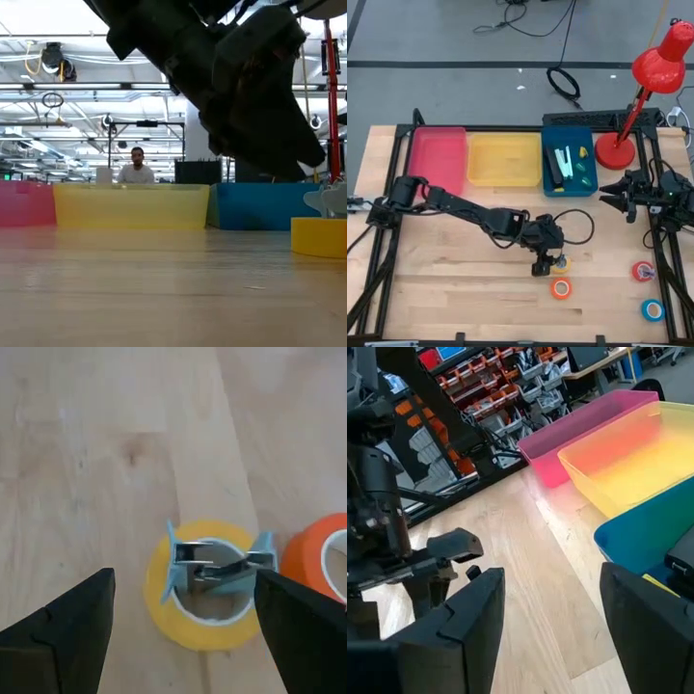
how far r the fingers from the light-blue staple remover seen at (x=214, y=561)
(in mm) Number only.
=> 40
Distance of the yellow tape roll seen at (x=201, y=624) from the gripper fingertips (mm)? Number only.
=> 38
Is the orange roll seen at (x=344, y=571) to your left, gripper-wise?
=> nope
